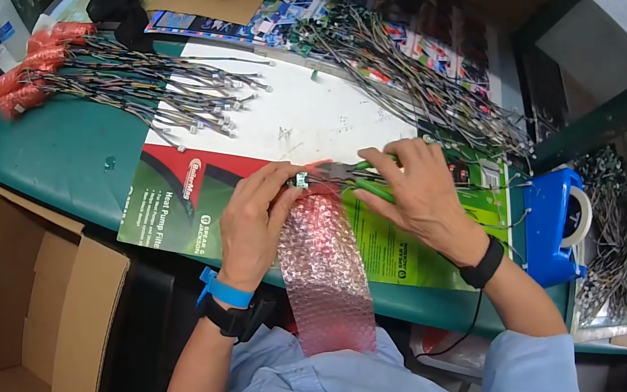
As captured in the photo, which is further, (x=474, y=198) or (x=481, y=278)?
(x=474, y=198)

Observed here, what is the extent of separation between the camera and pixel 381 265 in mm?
384

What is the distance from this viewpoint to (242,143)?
15.70 inches

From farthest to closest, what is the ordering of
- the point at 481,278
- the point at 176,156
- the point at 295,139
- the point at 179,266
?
the point at 179,266 → the point at 295,139 → the point at 176,156 → the point at 481,278

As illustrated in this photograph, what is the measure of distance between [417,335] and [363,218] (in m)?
0.492

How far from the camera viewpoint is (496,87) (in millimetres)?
507

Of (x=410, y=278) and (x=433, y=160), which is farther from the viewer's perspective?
(x=410, y=278)

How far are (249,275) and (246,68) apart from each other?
1.008 ft

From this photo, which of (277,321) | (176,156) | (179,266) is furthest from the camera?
(179,266)

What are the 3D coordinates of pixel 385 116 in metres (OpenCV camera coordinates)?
(0.110, -0.124, 0.458)

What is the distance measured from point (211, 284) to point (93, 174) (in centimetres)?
23.4

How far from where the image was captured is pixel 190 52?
0.429m

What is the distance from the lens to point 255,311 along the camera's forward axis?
0.341 m

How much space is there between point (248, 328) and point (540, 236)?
19.36 inches

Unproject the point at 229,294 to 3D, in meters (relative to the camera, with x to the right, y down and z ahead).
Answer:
(-0.091, 0.105, 0.309)

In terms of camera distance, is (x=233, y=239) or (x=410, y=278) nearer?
(x=233, y=239)

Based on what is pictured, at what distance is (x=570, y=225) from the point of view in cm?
38.8

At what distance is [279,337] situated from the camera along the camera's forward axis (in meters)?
0.459

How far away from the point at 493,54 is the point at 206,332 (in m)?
0.732

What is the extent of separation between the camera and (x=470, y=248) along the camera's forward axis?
28.8 centimetres

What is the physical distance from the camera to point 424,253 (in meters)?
0.410

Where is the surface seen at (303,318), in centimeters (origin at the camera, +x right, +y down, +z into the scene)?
(-1.3, 15.3, 36.1)

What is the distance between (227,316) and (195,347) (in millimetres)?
57
